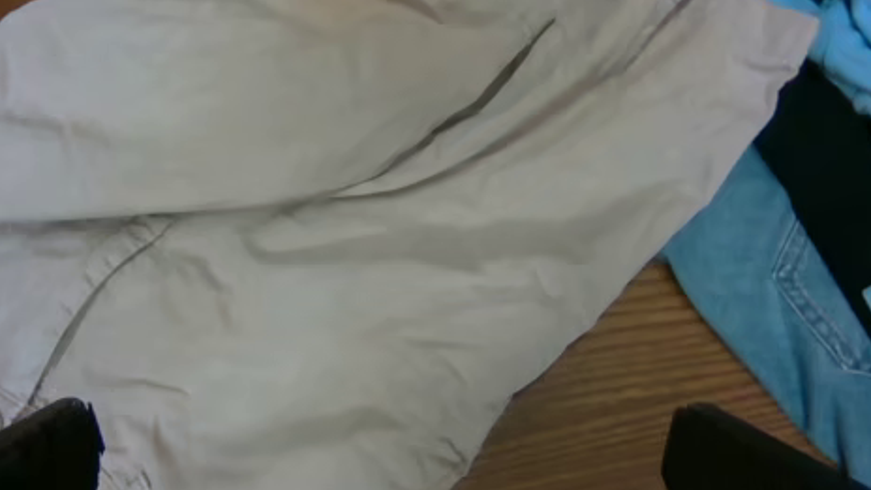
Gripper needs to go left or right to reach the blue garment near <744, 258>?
Right

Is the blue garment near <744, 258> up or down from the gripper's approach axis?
Down

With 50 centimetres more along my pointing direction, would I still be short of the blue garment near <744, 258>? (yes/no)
No

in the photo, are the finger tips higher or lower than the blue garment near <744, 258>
Lower

